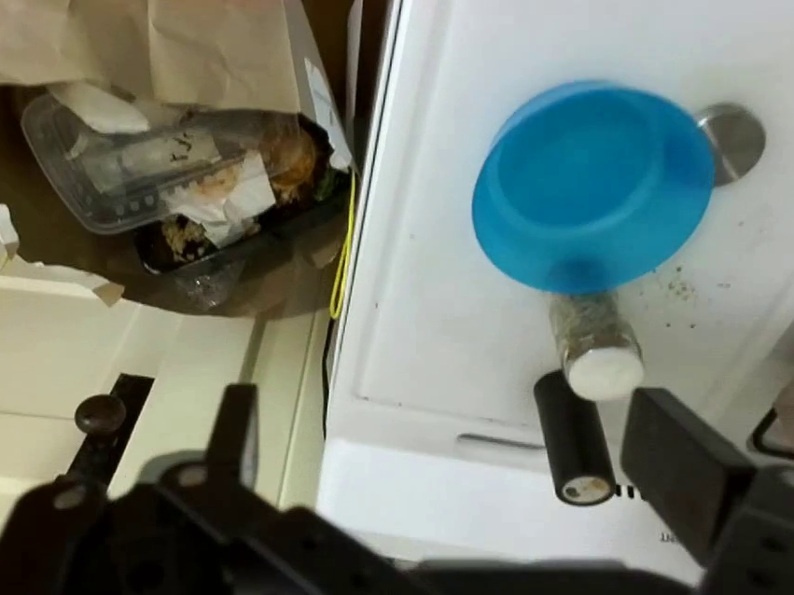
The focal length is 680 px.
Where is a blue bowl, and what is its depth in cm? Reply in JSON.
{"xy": [592, 187], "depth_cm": 39.7}
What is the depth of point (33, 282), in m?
1.082
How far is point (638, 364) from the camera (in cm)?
37.0
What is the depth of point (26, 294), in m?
1.065
